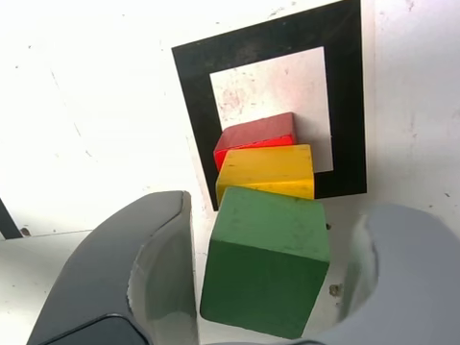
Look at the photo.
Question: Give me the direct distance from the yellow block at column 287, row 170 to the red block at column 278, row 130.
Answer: Around 4.3 centimetres.

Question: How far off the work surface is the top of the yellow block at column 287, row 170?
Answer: Its top is 8.1 centimetres up.

